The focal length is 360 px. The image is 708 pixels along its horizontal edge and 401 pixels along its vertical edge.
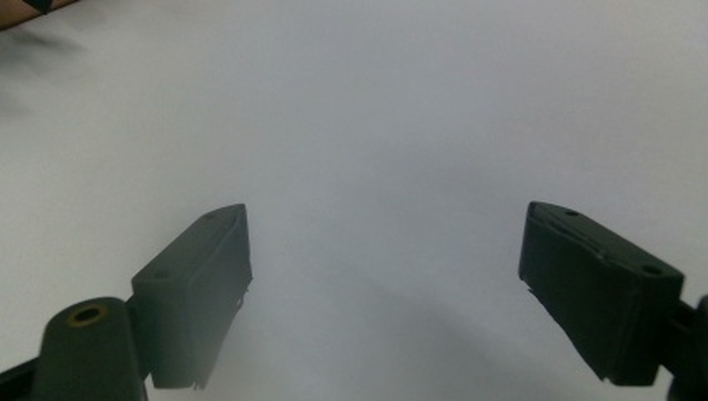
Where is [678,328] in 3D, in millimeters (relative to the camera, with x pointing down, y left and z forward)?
(22, -56, 63)

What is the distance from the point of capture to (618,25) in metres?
0.247

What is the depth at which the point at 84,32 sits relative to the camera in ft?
0.978

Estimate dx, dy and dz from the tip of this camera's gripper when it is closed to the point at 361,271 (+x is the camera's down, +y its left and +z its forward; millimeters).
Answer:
(23, 5, 39)

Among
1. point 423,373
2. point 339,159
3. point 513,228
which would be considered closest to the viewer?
point 423,373

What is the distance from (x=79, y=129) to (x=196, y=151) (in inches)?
3.35

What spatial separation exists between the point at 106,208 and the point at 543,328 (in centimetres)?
20.5

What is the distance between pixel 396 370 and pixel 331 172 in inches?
3.82

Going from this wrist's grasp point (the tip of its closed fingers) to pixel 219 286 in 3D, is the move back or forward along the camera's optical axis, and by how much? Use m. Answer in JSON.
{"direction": "back", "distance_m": 0.035}

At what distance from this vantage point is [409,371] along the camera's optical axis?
0.127 m

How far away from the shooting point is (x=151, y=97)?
23.6 centimetres

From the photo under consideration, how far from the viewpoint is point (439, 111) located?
0.208 m

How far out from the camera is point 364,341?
0.440ft

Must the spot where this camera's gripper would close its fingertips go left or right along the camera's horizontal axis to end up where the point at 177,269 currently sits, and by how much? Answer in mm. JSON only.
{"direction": "left", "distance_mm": 41}

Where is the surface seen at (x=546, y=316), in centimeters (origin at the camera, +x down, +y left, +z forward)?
(4.3, -7.2, 13.4)

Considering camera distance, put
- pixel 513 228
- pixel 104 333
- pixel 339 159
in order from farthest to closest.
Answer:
pixel 339 159, pixel 513 228, pixel 104 333

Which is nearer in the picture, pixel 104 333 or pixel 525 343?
pixel 104 333

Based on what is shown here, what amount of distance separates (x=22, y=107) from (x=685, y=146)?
390 millimetres

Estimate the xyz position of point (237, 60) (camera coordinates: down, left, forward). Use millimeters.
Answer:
(-98, 81, 254)

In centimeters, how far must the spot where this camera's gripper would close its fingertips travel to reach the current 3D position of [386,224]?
5.2

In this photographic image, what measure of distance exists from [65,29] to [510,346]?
39.8 centimetres

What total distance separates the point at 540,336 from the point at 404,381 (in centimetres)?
5.2

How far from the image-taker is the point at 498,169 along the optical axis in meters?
0.179

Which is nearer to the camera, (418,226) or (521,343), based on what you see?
(521,343)

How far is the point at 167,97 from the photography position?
0.768ft

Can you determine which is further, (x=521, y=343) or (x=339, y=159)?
(x=339, y=159)

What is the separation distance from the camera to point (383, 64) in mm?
238
